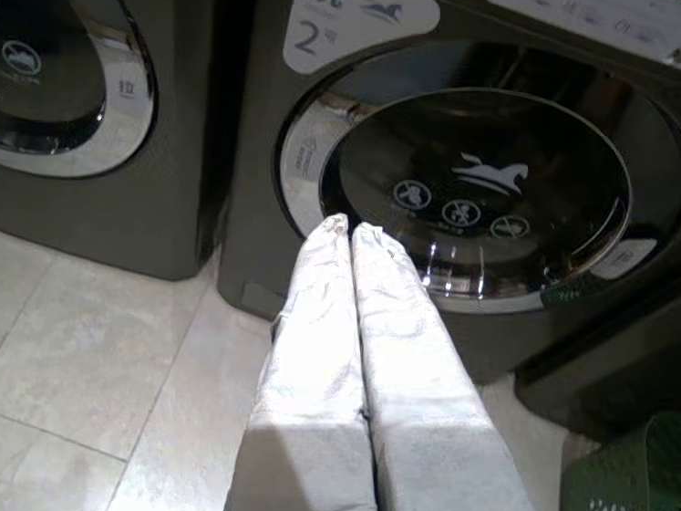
Q1. i need the depth for the spot at (x=251, y=88)
(in mm)
A1. 798 millimeters

Q2. Depth of the spot at (x=376, y=48) from the viewer, in mm?
A2. 678 millimeters

Q3. Which sits further from the lens, the spot at (x=595, y=121) or the spot at (x=181, y=415)?
A3. the spot at (x=181, y=415)

Q4. Along the optical axis, what's the offset from the spot at (x=588, y=36) to the spot at (x=515, y=105), in mm?
A4. 107 millimeters

Q5. distance camera the spot at (x=236, y=165)
(in mm)
A5. 937 millimeters

Q6. I'd like to know the distance between the spot at (x=376, y=48) and the spot at (x=595, y=121). (in mm)
A6. 261 millimeters

Q7. What is the direct line distance between the spot at (x=236, y=165) and the spot at (x=251, y=88), in mm?
A7. 167 millimeters

Q8. How far is the spot at (x=181, y=415) located from the spot at (x=515, y=105), in mm?
A8. 860 millimeters

